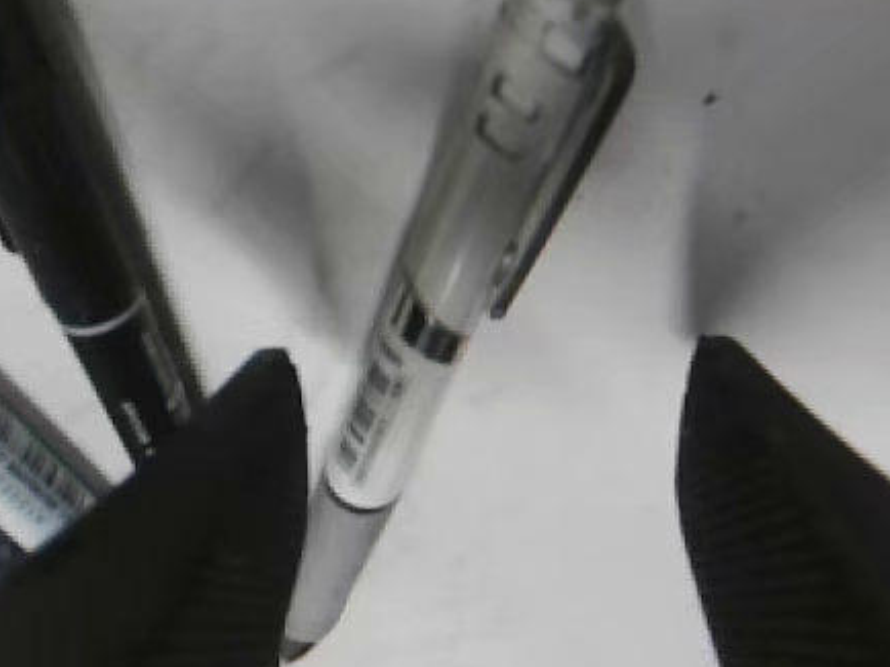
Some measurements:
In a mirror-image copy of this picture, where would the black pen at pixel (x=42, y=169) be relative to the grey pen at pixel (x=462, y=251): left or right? right
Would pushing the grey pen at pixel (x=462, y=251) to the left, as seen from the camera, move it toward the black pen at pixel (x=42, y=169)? yes
